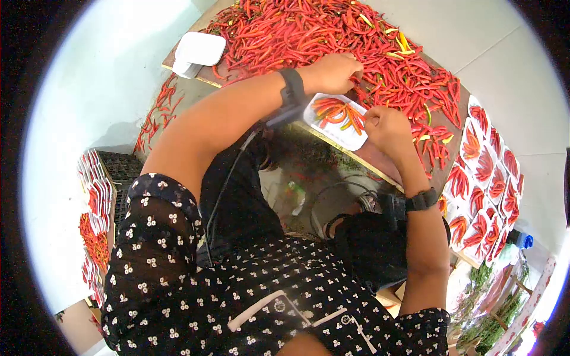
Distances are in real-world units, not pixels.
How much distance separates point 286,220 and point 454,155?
1.928 feet

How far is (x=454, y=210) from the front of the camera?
36.6cm

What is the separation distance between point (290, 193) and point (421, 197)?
479mm

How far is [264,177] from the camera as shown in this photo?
0.661 m

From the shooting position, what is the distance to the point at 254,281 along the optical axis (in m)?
0.175

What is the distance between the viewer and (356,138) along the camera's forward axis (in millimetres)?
353

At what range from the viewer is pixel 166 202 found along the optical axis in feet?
0.405

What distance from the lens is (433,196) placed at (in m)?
0.230

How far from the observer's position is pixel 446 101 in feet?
1.015

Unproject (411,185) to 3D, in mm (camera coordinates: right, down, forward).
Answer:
(164, -4, 237)

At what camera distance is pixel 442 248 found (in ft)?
0.683

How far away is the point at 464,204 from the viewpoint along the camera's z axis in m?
0.359

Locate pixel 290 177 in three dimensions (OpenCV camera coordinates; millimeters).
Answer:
(-39, -41, 658)

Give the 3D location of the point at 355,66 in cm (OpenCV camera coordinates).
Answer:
(9.4, -21.2, 25.6)
